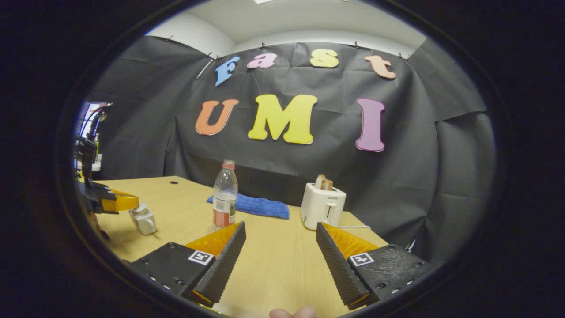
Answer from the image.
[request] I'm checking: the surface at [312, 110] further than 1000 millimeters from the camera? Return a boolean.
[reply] False
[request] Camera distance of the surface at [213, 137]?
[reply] Relative to the camera, the surface at [213, 137] sits at a depth of 820 millimeters.
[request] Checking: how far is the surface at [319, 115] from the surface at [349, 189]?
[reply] Between the surface at [319, 115] and the surface at [349, 189], the distance is 444 millimeters.
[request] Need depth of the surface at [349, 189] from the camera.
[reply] In this image, the depth of the surface at [349, 189] is roughly 640 millimeters.
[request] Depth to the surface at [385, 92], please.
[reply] From the viewpoint of this photo, the surface at [385, 92] is 539 millimeters away.
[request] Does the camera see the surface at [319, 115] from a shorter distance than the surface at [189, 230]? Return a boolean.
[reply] False
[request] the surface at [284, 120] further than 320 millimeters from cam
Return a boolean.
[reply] True
